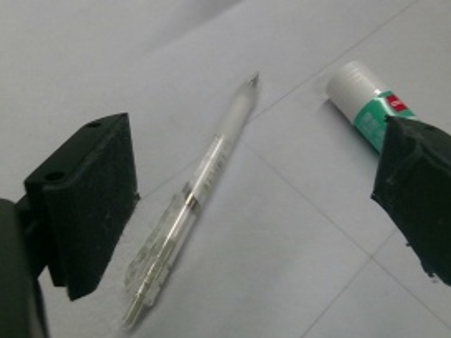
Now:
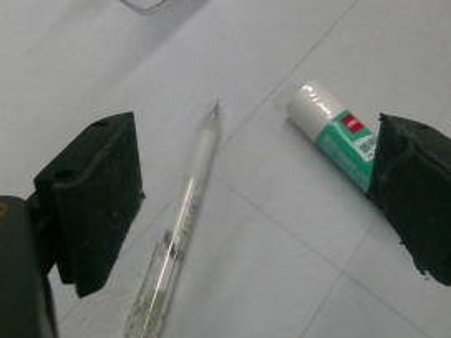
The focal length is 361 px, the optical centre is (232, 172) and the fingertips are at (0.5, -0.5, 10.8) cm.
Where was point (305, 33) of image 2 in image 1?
[353, 29]
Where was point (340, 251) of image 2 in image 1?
[371, 235]
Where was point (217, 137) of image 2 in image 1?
[252, 107]
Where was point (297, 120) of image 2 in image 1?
[337, 100]
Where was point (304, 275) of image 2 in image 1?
[328, 254]
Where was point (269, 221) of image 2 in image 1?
[296, 193]
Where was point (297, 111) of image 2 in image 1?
[338, 90]
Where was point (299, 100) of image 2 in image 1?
[340, 78]
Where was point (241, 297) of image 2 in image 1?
[256, 264]
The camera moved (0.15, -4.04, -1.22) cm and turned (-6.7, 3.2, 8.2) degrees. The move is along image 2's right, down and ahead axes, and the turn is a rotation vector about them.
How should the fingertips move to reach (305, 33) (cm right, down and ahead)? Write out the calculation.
In image 1: (353, 29)
Lens distortion: small
With the camera's turn undone = (353, 29) rotated by (6.7, -3.2, -8.2) degrees = (312, -35)
Parallax in y = -35 - 33 = -68 px
Pixels from centre = -35 - 172 = -207 px
Depth = (focal length · move down - pixels from centre · move ahead) / parallax = (361 · (-4.04) - (-207) · (-1.22)) / (-68) = (-1458.44 - 252.54) / (-68) = -1710.98 / (-68) = 25.2 cm
Right of the camera = (x - centre x) · depth / focal length = (305 - 232) · 25.2 / 361 = 5.1 cm
Down from the camera = (y - centre y) · depth / focal length = (33 - 172) · 25.2 / 361 = -9.7 cm
From the fingertips = (right, down, depth) - fingertips = (5.1, -9.7, 25.2) - (0.5, -0.5, 10.8) = (4.6, -9.2, 14.4) cm
Would the fingertips close on that exact spot? no
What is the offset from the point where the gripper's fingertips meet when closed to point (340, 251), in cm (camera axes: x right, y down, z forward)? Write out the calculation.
In image 1: (371, 235)
Lens distortion: small
With the camera's turn undone = (371, 235) rotated by (6.7, -3.2, -8.2) degrees = (351, 173)
Parallax in y = 173 - 251 = -78 px
Pixels from centre = 173 - 172 = 1 px
Depth = (focal length · move down - pixels from centre · move ahead) / parallax = (361 · (-4.04) - 1 · (-1.22)) / (-78) = (-1458.44 - (-1.22)) / (-78) = -1457.22 / (-78) = 18.7 cm
Right of the camera = (x - centre x) · depth / focal length = (340 - 232) · 18.7 / 361 = 5.6 cm
Down from the camera = (y - centre y) · depth / focal length = (251 - 172) · 18.7 / 361 = 4.1 cm
From the fingertips = (right, down, depth) - fingertips = (5.6, 4.1, 18.7) - (0.5, -0.5, 10.8) = (5.1, 4.6, 7.9) cm
Would the fingertips close on that exact spot? no
